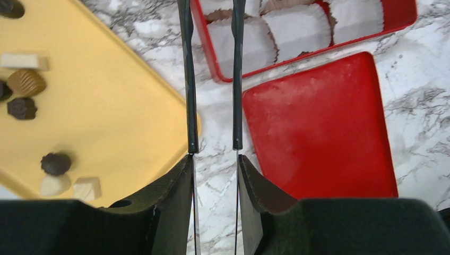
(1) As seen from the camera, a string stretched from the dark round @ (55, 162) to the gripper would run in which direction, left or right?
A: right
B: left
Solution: A
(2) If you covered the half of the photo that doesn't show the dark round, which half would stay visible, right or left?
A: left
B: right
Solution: A
